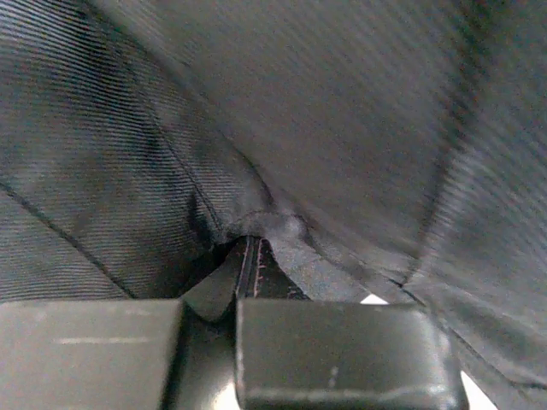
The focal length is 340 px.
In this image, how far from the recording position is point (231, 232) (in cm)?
14.0

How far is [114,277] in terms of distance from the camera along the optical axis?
118 mm

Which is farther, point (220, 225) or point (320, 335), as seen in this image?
point (220, 225)

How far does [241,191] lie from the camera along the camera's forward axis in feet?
0.444

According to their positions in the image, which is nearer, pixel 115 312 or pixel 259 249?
pixel 115 312

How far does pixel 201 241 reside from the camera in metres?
0.134

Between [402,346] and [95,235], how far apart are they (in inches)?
4.30

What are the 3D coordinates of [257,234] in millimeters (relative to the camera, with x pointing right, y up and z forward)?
(-4, -11, 143)

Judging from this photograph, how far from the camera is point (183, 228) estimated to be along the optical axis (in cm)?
12.9

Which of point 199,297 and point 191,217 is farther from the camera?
point 191,217

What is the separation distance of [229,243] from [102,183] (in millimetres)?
54

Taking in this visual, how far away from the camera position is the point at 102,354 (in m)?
0.031

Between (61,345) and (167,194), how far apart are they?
0.316 feet

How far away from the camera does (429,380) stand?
29mm

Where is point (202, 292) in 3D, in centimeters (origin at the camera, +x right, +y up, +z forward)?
(-1.7, -2.1, 8.5)

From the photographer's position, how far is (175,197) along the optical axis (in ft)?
0.413

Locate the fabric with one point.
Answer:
(342, 127)
